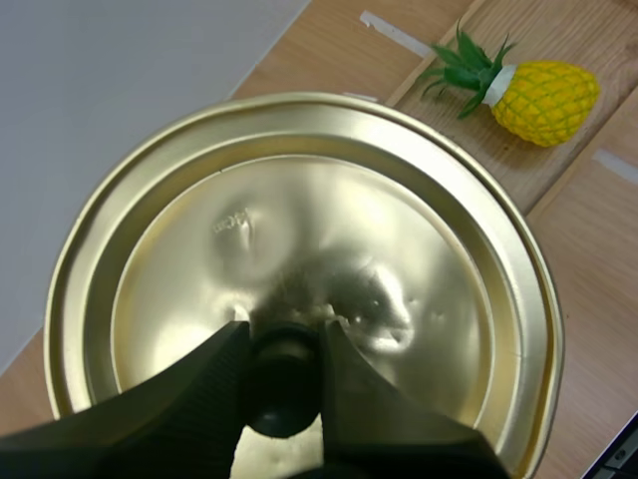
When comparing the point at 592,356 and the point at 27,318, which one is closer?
the point at 592,356

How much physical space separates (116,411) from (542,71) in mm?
320

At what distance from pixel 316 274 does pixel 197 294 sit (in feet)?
0.142

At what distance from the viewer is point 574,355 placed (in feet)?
0.973

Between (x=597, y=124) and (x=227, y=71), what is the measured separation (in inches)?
13.14

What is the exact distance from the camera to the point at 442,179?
12.3 cm

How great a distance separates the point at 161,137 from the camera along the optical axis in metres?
0.127

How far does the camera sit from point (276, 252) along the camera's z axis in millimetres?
136

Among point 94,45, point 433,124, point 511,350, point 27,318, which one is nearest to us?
point 511,350

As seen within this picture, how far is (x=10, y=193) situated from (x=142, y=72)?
135 millimetres

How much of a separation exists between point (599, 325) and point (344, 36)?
345mm

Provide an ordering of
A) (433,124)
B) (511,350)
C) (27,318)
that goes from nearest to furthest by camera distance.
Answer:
(511,350) → (433,124) → (27,318)

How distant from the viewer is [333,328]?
0.124 metres

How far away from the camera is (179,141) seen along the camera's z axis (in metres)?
0.128

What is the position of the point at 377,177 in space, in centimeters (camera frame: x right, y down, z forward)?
(1.7, -2.1, 13.2)

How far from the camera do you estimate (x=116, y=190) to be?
0.429 feet

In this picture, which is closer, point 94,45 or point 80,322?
point 80,322

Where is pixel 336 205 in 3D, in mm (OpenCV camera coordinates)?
(4, -11, 134)

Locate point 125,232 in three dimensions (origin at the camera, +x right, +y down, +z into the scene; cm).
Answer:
(-7.0, -0.2, 13.4)

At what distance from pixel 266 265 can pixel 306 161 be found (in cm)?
3.9

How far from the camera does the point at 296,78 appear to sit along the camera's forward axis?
39.1cm

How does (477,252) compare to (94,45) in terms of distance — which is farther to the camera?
(94,45)

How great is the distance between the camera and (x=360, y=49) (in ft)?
1.251
